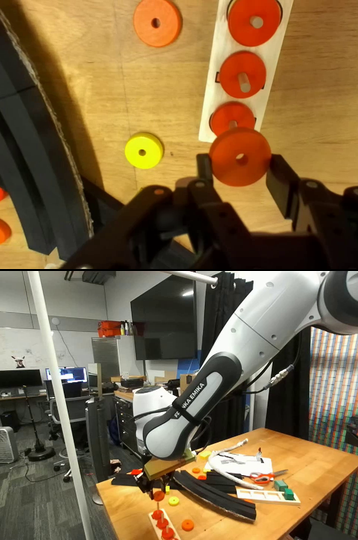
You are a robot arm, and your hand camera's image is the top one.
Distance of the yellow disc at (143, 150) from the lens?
~0.278 m
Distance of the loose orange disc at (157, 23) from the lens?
~0.226 m
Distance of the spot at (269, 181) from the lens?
~0.164 m
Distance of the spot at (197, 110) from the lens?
~0.257 m
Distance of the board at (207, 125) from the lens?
~0.259 m
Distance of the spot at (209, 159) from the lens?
~0.157 m
